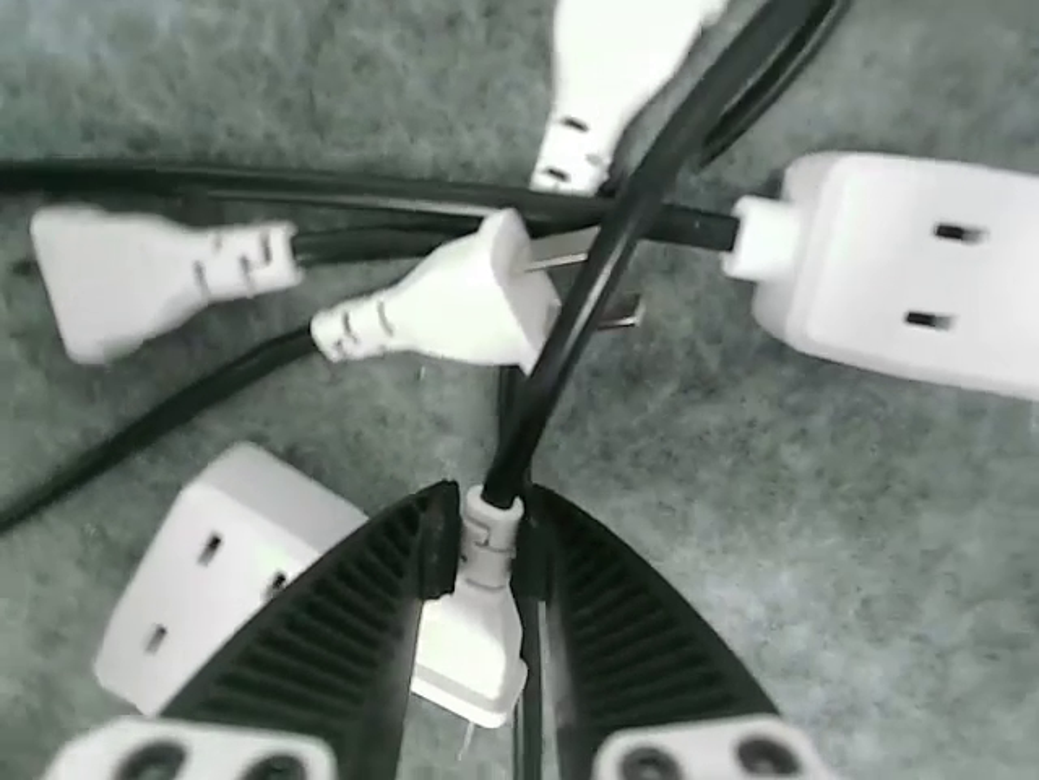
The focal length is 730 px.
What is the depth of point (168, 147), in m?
0.118
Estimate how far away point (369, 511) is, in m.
0.137
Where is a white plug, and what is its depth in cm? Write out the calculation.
Location: (127, 277)
Edges: (49, 293), (274, 223)
Size in pixels = sqrt((274 - 49)^2 + (293 - 223)^2) = 236 px
Actual size ≈ 3.6 cm
Depth = focal length * actual size / size in pixels = 730 * 3.6 / 236 = 11.1 cm
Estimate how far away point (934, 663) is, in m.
0.143
